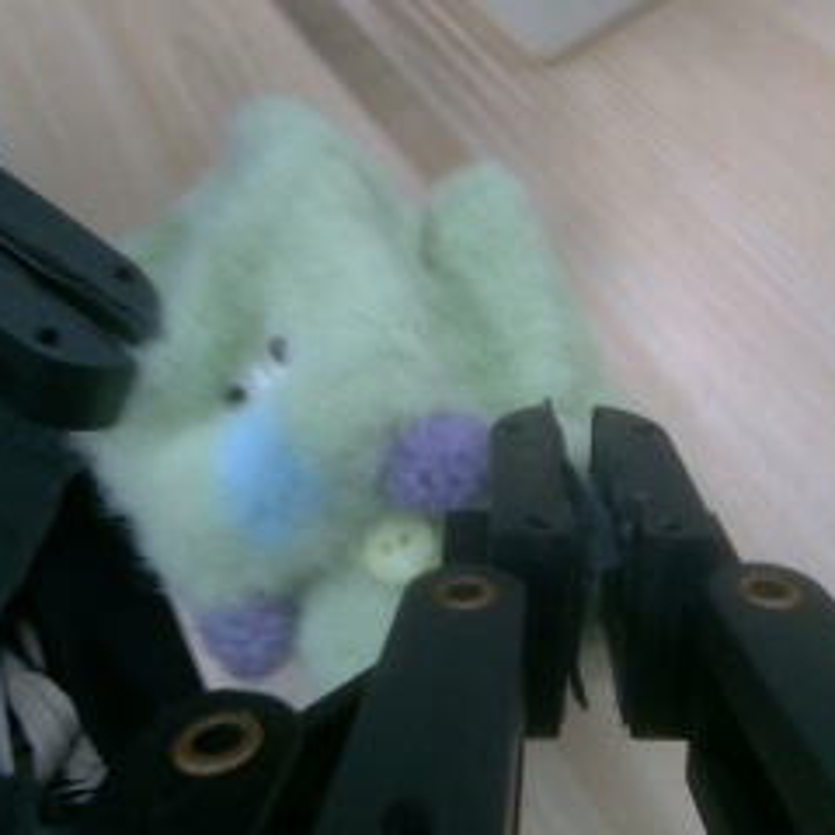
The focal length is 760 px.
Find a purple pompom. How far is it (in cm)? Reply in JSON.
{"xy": [436, 464], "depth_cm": 9.3}
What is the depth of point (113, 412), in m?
0.10
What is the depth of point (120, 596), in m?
0.25
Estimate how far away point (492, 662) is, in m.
0.06
